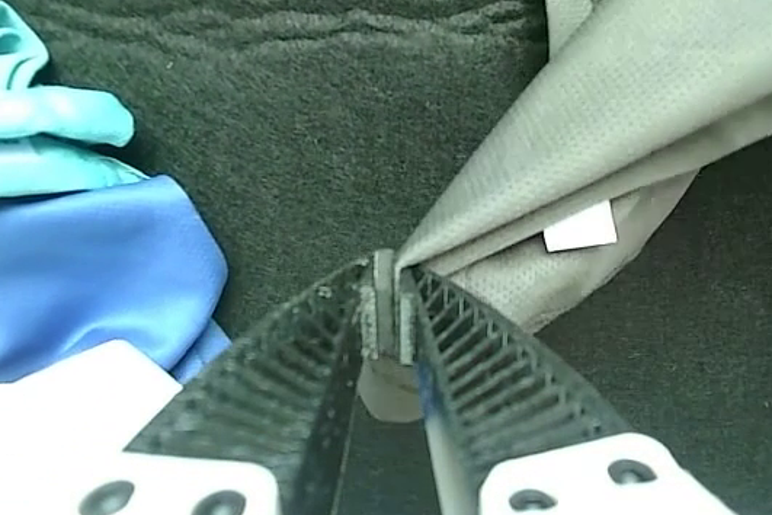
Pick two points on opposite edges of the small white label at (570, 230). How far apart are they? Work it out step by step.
Physical span ≈ 1.7 cm
Edge pixels: (542, 237), (613, 221)
Span in the image = √((613 − 542)² + (237 − 221)²) = 73 px
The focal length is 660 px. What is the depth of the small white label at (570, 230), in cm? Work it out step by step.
Depth = focal length × physical span / span in the image = 660 × 1.7 / 73 = 15.4 cm
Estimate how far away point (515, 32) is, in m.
0.187
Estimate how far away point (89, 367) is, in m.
0.168
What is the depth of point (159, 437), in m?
0.081
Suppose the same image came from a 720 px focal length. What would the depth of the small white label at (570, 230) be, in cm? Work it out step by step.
Depth = focal length × physical span / span in the image = 720 × 1.7 / 73 = 16.8 cm
